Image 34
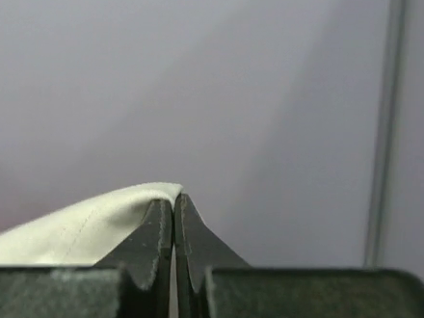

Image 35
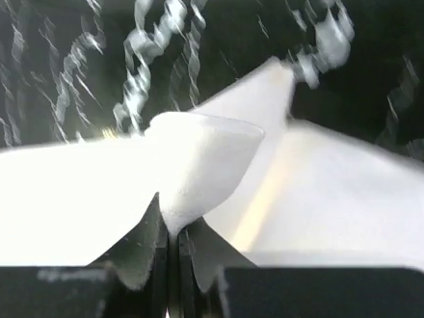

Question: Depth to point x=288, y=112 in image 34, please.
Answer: Close to 30.3 in.

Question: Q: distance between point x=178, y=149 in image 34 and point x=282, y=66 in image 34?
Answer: ~10.8 in

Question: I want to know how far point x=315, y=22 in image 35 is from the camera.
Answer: Its depth is about 8.8 in.

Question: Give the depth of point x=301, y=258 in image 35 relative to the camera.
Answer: Estimated at 10.0 in.

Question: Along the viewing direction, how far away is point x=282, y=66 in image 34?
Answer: Approximately 28.9 in.

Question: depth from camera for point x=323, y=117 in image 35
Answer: Approximately 9.2 in.

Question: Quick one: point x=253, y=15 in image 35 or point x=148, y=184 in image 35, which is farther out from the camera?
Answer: I think point x=148, y=184 in image 35.

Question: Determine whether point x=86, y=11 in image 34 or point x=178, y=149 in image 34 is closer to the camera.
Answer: Point x=86, y=11 in image 34 sits closer.

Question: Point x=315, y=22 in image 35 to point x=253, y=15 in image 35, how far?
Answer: I'd say 1.5 in.

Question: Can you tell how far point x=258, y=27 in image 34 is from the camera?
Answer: 27.8 in from the camera.

